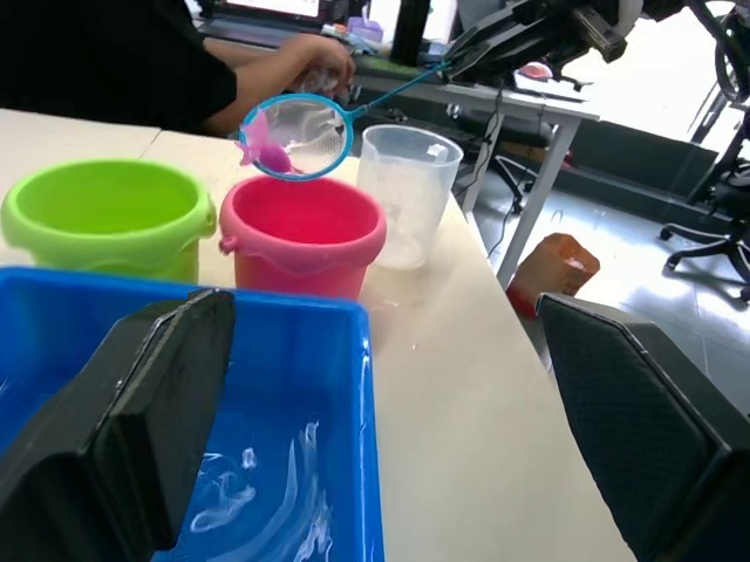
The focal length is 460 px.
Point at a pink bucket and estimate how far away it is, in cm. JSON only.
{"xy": [290, 252], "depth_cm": 26.5}
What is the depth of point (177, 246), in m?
0.27
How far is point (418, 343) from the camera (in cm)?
37.0
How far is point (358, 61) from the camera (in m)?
1.03
